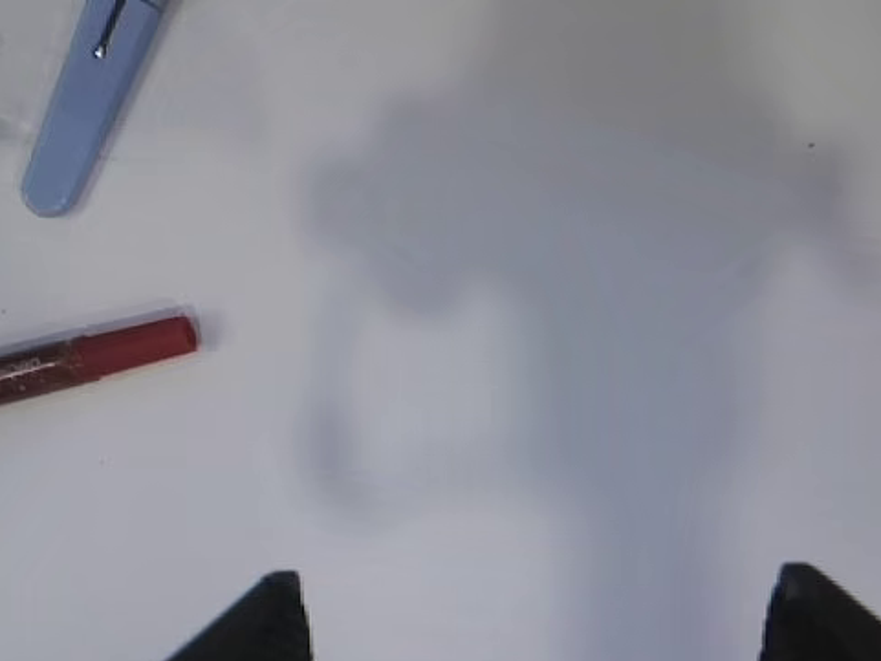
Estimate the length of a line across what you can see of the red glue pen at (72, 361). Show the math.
True span ≈ 1.5 cm
Edge pixels: (67, 338), (79, 386)
Span in pixels = √((79 - 67)² + (386 - 338)²) = 49 px
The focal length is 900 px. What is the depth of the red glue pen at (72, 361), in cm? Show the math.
Depth = focal length · true span / span in pixels = 900 · 1.5 / 49 = 27.6 cm
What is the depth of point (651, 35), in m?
0.28
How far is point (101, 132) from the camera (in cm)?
26.6
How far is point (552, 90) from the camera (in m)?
0.28
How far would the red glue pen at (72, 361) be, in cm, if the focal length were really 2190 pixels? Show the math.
Depth = focal length · true span / span in pixels = 2190 · 1.5 / 49 = 67.0 cm
